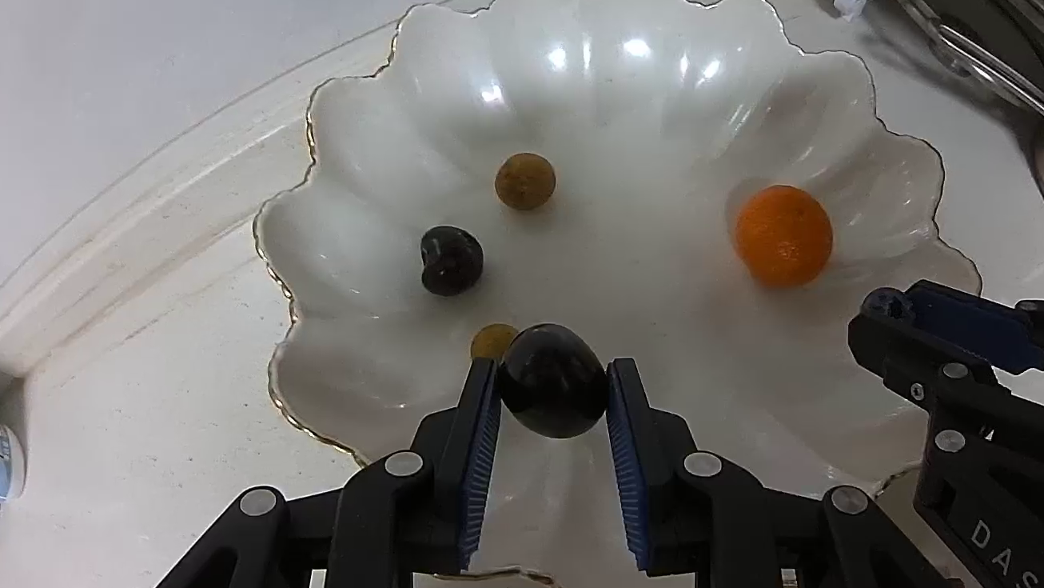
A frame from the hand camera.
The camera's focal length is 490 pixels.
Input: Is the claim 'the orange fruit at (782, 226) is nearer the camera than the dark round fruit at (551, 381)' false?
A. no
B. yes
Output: B.
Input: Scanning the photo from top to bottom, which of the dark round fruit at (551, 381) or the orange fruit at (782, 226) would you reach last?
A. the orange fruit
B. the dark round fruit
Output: B.
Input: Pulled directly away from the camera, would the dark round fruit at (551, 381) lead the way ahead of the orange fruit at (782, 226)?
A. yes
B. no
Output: B.
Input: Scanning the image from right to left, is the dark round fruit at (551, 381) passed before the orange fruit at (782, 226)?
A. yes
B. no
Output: B.
